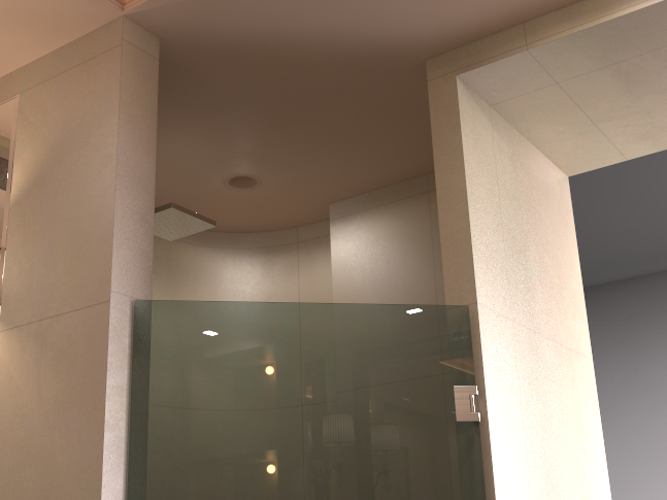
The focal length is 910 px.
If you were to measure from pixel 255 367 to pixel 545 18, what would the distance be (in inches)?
150

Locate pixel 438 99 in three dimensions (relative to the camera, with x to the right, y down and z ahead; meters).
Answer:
(0.28, -0.39, 2.40)

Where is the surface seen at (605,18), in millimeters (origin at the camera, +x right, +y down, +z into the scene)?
(649, -552, 2179)

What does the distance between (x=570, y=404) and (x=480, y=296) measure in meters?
0.56

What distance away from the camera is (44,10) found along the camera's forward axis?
2.19 meters

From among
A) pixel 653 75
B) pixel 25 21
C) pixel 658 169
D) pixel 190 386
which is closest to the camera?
pixel 25 21

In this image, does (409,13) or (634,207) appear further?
(634,207)

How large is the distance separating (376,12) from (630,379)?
306 centimetres

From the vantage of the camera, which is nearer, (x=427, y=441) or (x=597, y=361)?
(x=597, y=361)

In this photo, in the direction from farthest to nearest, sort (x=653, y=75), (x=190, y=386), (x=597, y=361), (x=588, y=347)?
1. (x=190, y=386)
2. (x=597, y=361)
3. (x=588, y=347)
4. (x=653, y=75)

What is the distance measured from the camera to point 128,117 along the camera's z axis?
215cm

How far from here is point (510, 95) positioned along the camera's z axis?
98.1 inches

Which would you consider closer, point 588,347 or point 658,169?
point 588,347

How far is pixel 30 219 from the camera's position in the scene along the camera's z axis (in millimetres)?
2217

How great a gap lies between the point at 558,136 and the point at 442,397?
3.20m

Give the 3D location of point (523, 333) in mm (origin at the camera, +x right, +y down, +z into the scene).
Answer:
(494, 217, 2369)

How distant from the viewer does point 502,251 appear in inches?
93.7

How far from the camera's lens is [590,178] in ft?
11.8

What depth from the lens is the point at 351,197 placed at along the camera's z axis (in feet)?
10.8

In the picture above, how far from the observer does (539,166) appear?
2.79 metres

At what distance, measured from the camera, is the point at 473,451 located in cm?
519

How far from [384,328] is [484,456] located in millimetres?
3797

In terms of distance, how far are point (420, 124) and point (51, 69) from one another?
3.57ft
